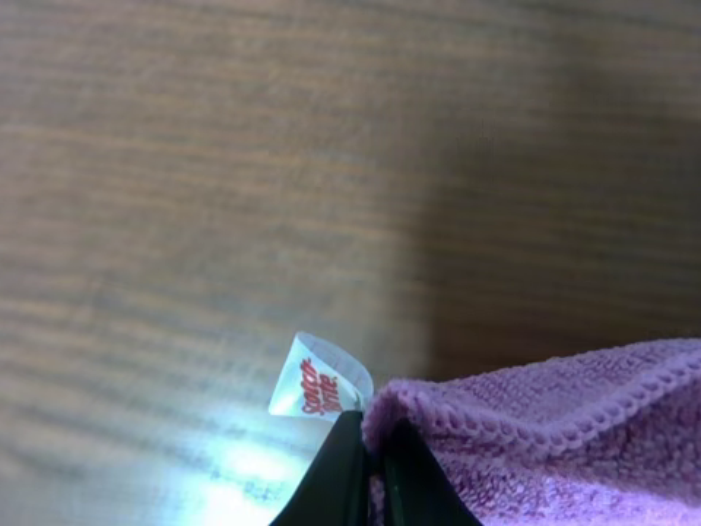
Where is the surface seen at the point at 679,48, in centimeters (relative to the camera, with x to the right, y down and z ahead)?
(12.6, -8.2, 17.5)

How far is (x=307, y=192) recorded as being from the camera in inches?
7.35

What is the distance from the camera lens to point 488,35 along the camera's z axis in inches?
7.20

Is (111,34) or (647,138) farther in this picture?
(111,34)

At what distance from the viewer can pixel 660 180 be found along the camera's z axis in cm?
17.4

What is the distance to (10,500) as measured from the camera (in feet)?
0.631

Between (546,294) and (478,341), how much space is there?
0.031 meters

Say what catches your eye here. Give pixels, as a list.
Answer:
- small white tag [316, 383]
- purple cloth [625, 424]

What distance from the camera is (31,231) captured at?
19.7cm

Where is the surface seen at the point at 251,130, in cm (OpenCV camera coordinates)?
(-3.9, -5.3, 19.0)

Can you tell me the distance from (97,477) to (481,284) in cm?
16.9

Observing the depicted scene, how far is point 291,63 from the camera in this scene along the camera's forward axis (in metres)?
0.190

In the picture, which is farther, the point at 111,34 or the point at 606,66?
the point at 111,34

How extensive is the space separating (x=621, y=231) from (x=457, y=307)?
6.8 centimetres

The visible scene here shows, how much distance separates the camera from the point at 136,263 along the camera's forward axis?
0.630 ft

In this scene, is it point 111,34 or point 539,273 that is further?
point 111,34

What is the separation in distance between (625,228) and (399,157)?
9.0 centimetres

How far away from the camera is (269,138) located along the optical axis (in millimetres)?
189
